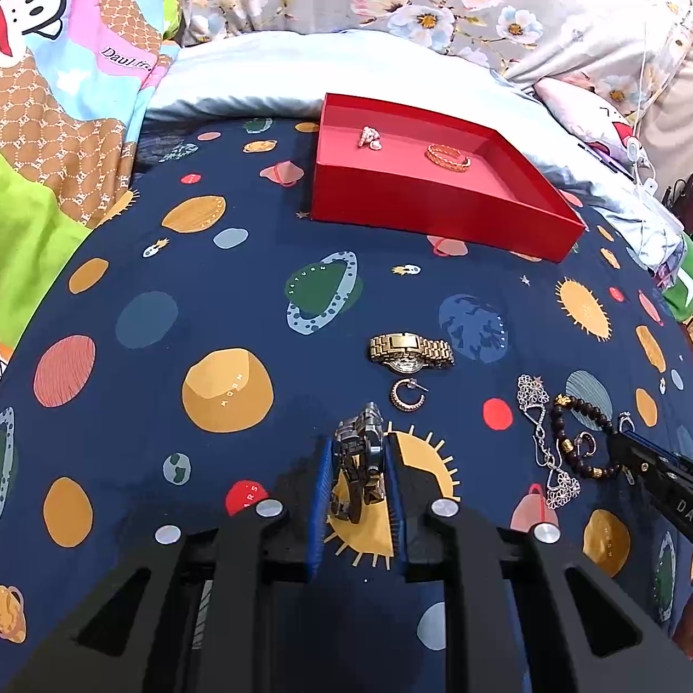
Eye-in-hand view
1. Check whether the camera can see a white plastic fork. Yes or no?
No
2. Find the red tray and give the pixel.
(444, 211)
